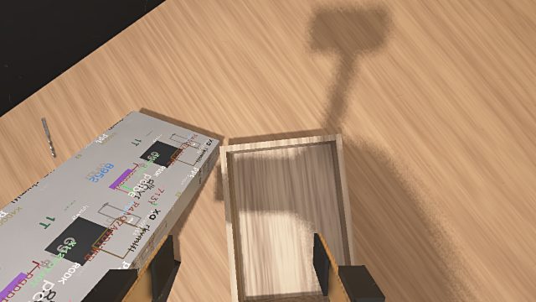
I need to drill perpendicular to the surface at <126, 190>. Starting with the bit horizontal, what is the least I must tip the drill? 46 degrees
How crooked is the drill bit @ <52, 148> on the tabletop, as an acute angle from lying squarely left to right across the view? 68 degrees
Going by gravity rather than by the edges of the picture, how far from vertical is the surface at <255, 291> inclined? 90 degrees
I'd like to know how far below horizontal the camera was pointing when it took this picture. 84 degrees
